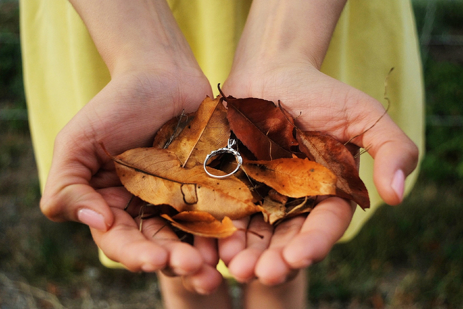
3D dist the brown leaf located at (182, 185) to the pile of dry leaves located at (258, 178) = 0.040 metres.
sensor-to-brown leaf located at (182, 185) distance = 0.327 metres.
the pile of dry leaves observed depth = 0.334 metres.
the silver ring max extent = 0.023 metres.
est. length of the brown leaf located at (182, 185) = 0.077 metres.
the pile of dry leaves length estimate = 0.123 metres.
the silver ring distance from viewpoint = 0.353 metres.
